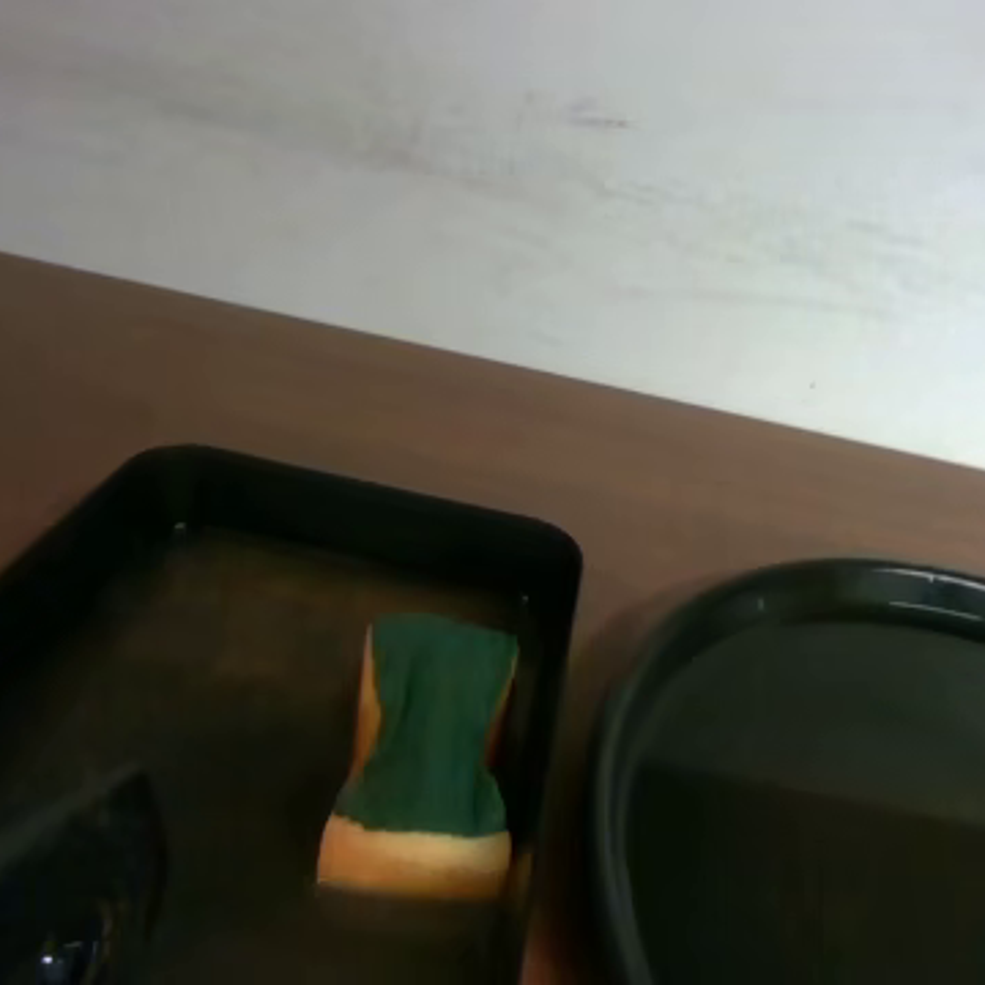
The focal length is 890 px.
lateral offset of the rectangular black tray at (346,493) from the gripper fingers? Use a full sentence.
To be in line with the rectangular black tray at (346,493), the fingertips should slide 11.0cm left.
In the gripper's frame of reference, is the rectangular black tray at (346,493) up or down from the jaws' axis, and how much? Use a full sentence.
In the gripper's own frame, the vertical correction needed to align with the rectangular black tray at (346,493) is 9.3cm down.
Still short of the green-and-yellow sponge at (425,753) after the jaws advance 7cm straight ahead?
yes
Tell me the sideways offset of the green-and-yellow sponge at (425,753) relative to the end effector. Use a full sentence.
I need to move sideways to line up with the green-and-yellow sponge at (425,753), and the move is 5.6cm left.
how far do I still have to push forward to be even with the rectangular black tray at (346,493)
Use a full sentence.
The forward distance from the fingertips along the tool axis to the rectangular black tray at (346,493) is 26.6cm.
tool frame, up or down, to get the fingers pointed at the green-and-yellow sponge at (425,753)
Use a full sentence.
For pointing at the green-and-yellow sponge at (425,753), the required vertical shift in gripper coordinates is down.
